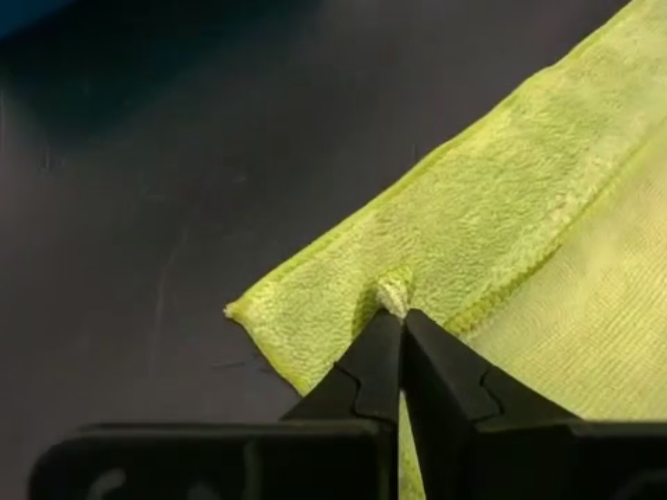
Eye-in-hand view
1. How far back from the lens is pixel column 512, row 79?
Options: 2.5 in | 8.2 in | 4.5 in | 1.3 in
8.2 in
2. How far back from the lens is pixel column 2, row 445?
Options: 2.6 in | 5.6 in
5.6 in
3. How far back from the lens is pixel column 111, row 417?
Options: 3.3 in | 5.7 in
5.7 in
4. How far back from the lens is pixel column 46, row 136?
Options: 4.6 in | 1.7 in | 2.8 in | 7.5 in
7.5 in
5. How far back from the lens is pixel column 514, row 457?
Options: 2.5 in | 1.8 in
1.8 in
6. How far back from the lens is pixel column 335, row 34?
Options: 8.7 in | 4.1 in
8.7 in
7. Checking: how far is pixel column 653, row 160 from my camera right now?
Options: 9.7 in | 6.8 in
6.8 in
